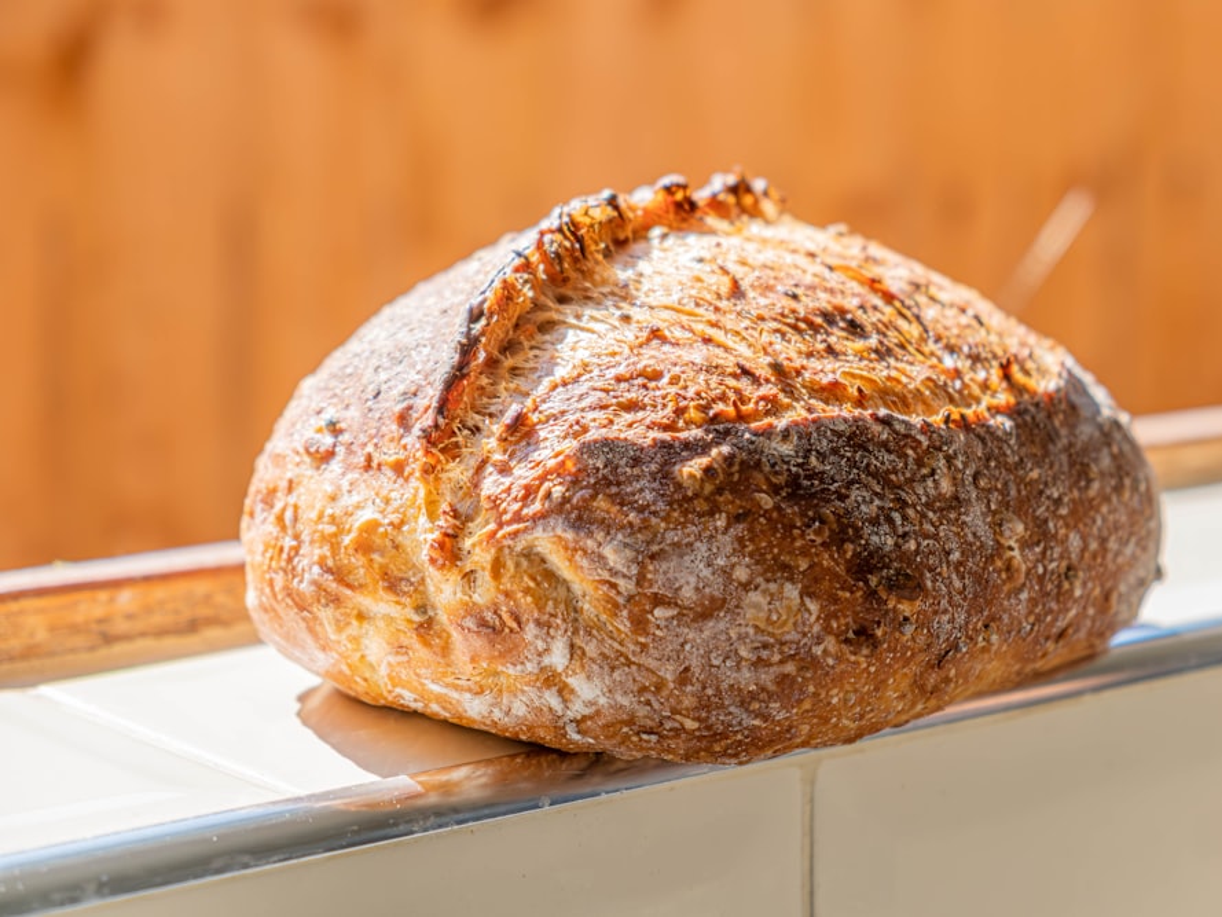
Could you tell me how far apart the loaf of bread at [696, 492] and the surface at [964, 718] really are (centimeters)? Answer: roughly 11.5 centimeters
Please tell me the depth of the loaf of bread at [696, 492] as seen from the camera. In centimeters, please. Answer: roughly 50.3 centimeters
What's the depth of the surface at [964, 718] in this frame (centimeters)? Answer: roughly 57.1 centimeters
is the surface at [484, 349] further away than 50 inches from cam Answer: no
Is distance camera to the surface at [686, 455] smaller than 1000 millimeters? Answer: yes
